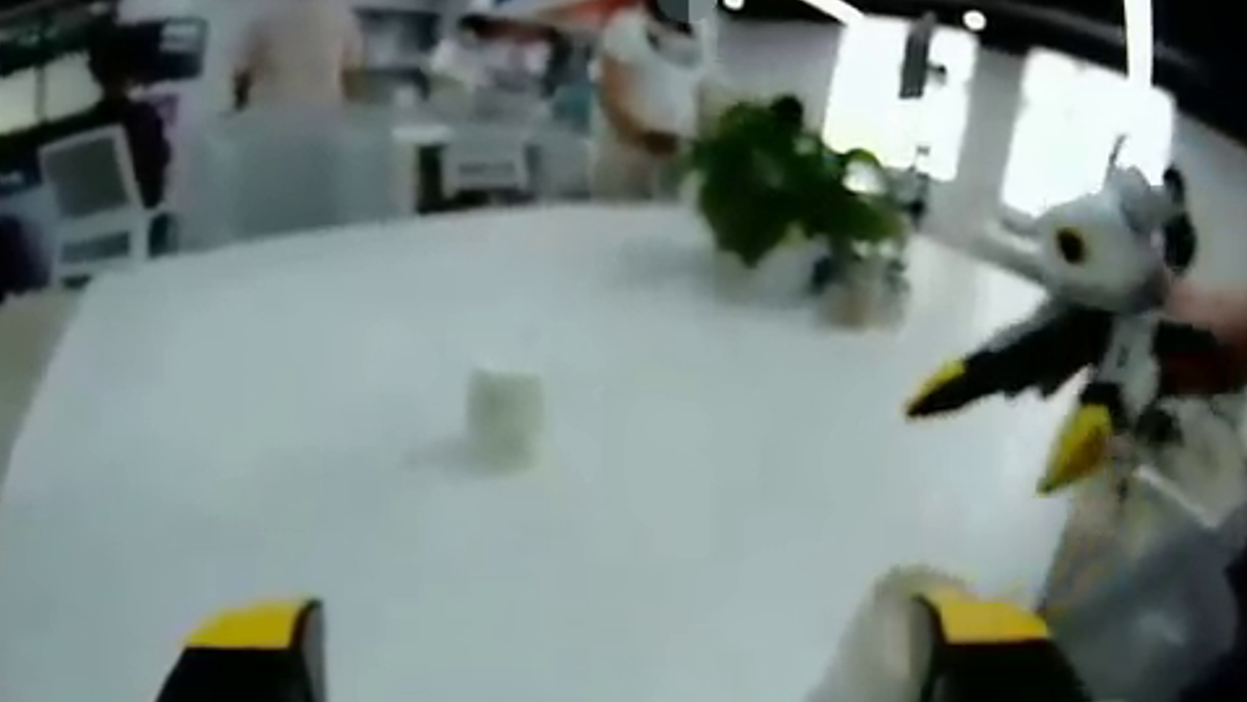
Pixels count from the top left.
- Which of the white paper cup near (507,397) or the potted plant would a right-to-left scan of the image pass over second?
A. the potted plant B. the white paper cup
- B
- Sweeping the potted plant farther from the white paper cup: fingers go on which side of the potted plant, left or right, in the camera view?
A. right B. left
- B
